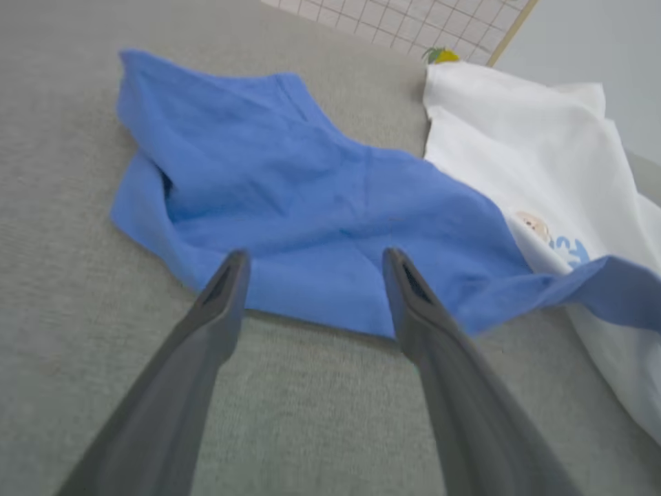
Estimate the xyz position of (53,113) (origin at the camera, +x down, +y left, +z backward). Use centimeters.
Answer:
(-7.4, 15.1, -16.5)

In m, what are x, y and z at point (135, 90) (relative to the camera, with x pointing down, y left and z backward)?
(-0.080, 0.098, -0.158)

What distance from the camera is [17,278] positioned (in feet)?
0.410

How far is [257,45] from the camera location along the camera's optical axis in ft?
0.879

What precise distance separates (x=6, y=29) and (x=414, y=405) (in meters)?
0.336

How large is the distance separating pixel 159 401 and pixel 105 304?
96mm

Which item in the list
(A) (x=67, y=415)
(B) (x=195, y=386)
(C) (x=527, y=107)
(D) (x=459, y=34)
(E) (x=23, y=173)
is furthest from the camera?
(D) (x=459, y=34)

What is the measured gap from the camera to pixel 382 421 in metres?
0.154

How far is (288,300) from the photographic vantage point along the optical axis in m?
0.156

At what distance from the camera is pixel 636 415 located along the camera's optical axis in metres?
0.195

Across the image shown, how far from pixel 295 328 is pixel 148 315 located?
0.211ft

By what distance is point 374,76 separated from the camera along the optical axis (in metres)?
0.304

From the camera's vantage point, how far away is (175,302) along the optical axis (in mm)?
143

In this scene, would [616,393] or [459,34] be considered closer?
[616,393]

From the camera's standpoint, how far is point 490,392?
0.214ft

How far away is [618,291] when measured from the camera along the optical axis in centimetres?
18.2

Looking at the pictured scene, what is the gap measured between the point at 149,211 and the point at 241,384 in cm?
8.5

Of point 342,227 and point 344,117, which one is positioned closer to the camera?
point 342,227

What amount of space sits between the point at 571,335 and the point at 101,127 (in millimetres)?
298

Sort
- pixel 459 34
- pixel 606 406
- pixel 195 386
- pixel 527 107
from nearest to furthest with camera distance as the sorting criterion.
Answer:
pixel 195 386 < pixel 606 406 < pixel 527 107 < pixel 459 34

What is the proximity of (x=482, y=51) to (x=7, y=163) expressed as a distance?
0.987 m

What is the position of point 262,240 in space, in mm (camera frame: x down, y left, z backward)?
(-4, 33, -162)

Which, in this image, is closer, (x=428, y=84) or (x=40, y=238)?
(x=40, y=238)
